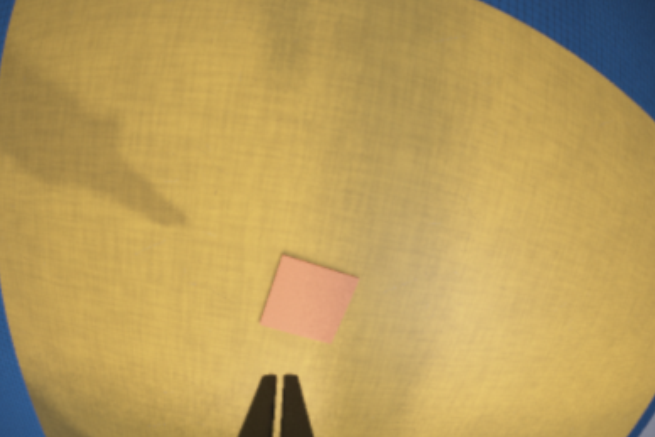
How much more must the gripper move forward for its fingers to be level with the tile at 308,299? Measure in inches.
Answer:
Looks like 3.9 in.
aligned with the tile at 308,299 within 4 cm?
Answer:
Yes.
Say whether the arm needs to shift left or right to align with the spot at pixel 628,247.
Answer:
Pretty sure it's right.
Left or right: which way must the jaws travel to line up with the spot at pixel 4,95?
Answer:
I'm going with left.
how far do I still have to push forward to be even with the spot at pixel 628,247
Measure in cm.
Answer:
10.9 cm or so.
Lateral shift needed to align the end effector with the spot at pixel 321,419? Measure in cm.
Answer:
My estimate is 3.4 cm to the right.
